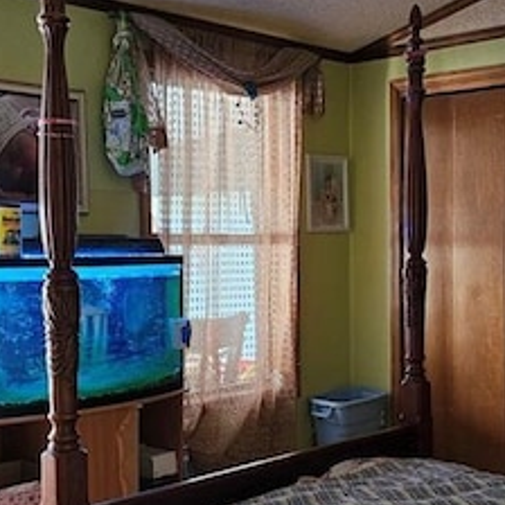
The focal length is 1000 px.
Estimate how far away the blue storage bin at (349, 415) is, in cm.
453.5
